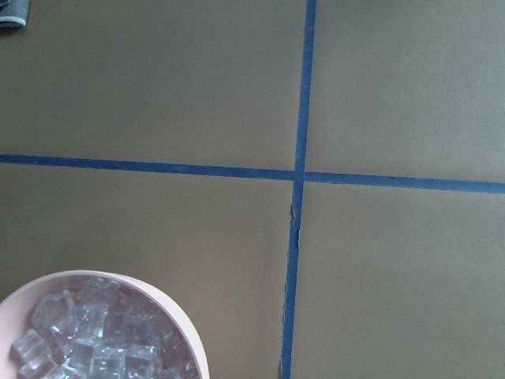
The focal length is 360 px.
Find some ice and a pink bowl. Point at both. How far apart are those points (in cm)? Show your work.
Ice: pixel (139, 357), depth ≈ 30.8 cm
Pink bowl: pixel (16, 308), depth ≈ 30.7 cm
Offset across the image ≈ 11.1 cm
Depth offset = 30.8 - 30.7 = 0.1 cm
Total distance = √(offset across the image² + depth offset²) = √(11.1² + 0.1²) = 11.1 cm
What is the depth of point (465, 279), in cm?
34.2
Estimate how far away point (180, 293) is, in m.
0.372
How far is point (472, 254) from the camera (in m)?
0.343
